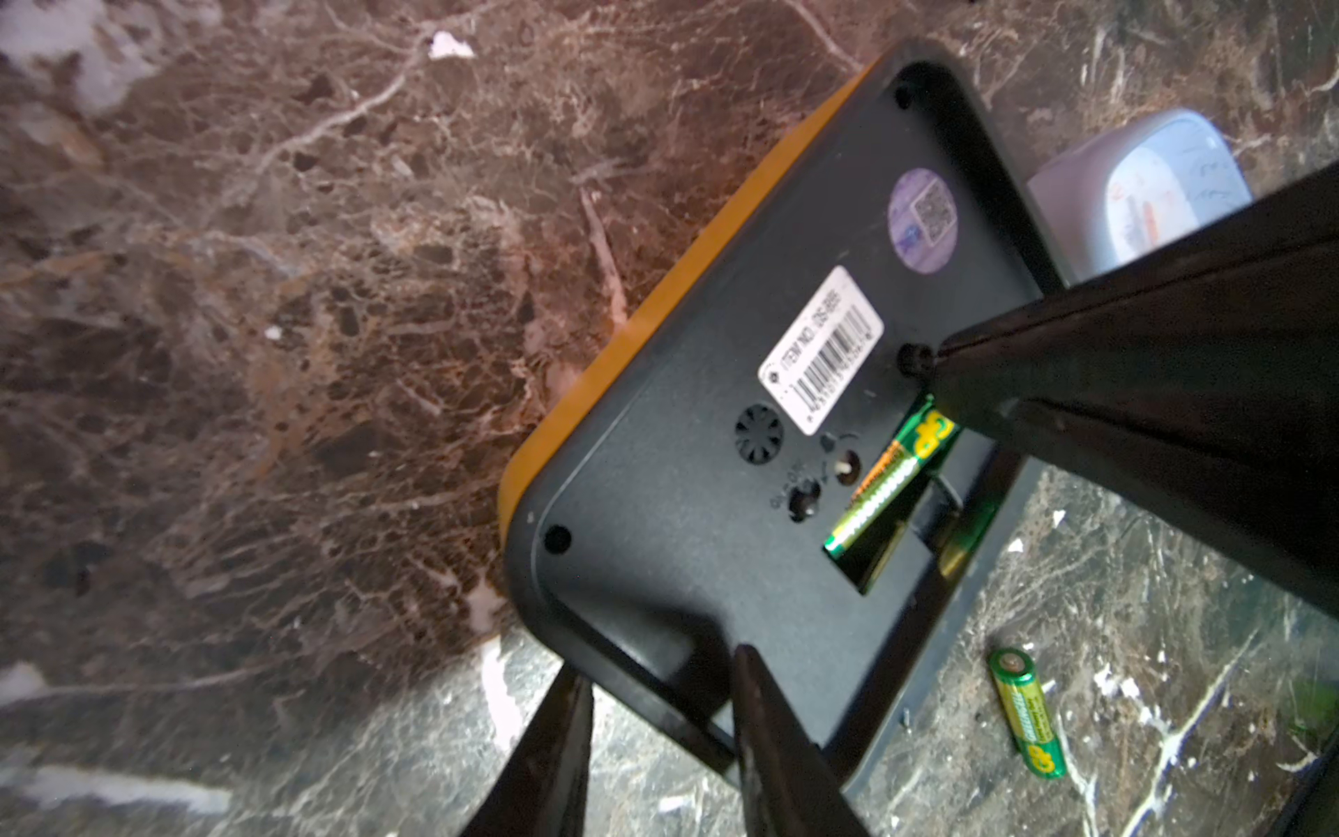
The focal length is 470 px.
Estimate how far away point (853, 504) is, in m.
0.107
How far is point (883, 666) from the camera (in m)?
0.108
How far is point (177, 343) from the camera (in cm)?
9.0
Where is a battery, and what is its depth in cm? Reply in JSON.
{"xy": [1011, 664], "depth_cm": 17.4}
